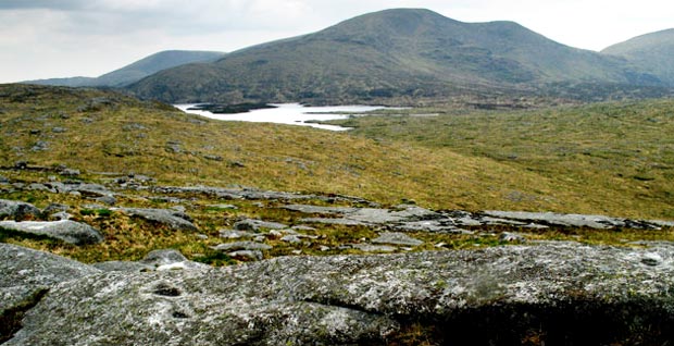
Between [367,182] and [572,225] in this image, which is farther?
[367,182]

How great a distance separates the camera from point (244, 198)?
46.7m

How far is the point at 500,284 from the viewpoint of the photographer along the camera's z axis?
832 cm

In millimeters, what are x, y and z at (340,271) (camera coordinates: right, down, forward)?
(88, 2273, 9742)

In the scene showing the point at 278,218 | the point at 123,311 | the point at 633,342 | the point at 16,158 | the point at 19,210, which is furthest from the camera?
the point at 16,158

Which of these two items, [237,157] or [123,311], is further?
[237,157]

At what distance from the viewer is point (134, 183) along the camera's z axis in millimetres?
49906

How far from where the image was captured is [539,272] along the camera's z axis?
27.8ft

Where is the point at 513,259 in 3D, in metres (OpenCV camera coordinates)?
(3.86, 1.89, 9.22)

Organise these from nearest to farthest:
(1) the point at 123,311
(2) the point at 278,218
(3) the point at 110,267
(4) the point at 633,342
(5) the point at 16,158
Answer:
(4) the point at 633,342 < (1) the point at 123,311 < (3) the point at 110,267 < (2) the point at 278,218 < (5) the point at 16,158

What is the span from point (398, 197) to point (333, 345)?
52.9 metres

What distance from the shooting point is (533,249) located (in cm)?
981

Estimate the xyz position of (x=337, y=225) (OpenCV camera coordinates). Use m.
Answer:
(0.05, 4.42, 35.38)

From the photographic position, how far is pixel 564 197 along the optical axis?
7462 cm

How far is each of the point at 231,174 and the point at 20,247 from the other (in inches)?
2054

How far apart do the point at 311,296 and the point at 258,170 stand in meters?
60.9

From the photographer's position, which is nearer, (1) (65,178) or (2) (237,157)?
(1) (65,178)

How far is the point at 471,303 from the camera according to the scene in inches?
317

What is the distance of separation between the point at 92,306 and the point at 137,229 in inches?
646

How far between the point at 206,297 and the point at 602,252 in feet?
28.8

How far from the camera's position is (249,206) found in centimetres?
4144

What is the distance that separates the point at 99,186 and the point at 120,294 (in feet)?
129

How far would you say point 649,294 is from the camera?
7.42 m
